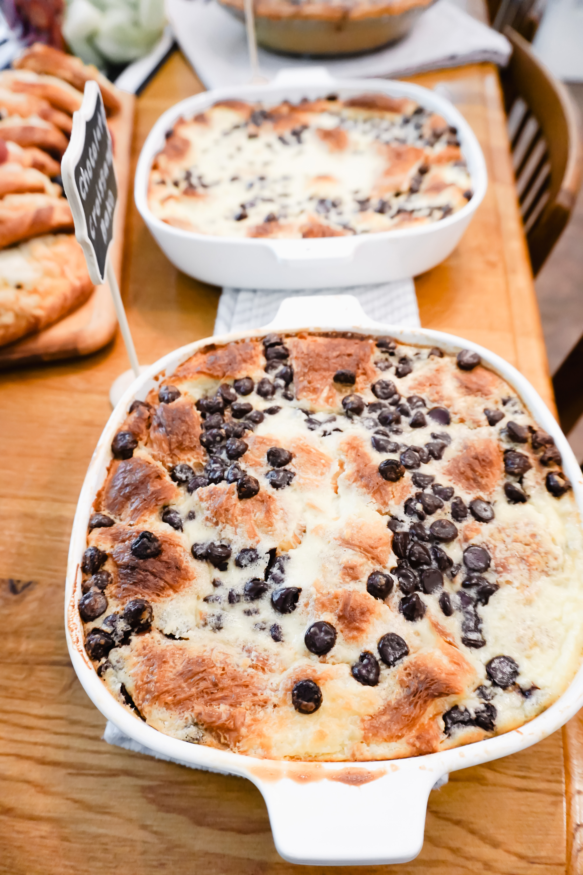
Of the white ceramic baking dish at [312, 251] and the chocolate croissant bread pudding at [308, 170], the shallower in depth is the white ceramic baking dish.
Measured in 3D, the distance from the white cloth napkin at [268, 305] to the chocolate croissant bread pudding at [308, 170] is 135 millimetres.
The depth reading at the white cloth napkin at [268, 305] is 522 millimetres.
